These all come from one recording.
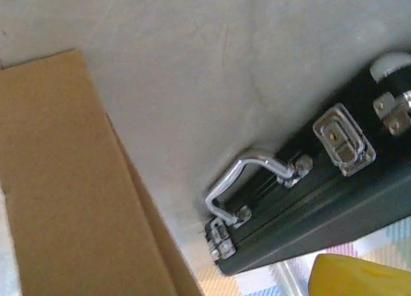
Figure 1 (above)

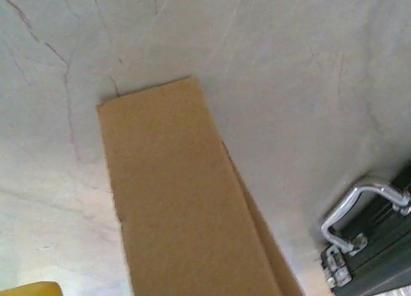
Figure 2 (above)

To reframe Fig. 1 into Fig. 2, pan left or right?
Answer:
left
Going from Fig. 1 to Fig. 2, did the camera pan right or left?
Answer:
left
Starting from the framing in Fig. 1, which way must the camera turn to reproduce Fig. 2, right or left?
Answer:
left
